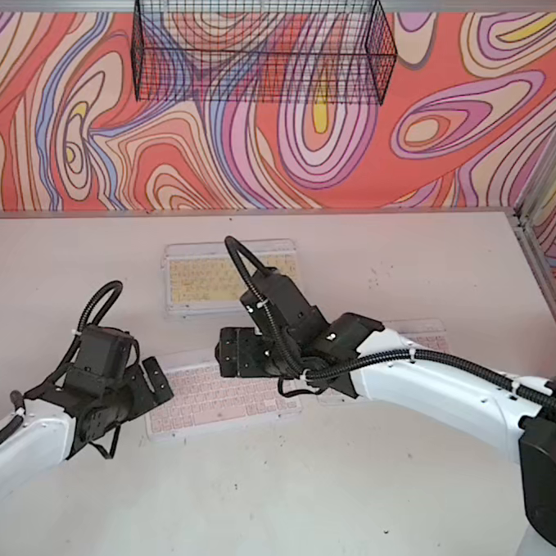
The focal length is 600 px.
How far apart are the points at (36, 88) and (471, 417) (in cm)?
87.4
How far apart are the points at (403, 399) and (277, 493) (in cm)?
37.4
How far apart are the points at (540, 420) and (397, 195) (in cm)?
81.9
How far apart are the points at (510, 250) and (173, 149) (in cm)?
69.1
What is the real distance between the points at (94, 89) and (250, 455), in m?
0.669
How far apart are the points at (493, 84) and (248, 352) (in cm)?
66.7
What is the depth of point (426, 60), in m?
1.015
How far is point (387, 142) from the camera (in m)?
1.145
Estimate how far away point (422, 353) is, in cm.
56.6
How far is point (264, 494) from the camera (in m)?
0.874
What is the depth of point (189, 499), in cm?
89.2
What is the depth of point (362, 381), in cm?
60.1
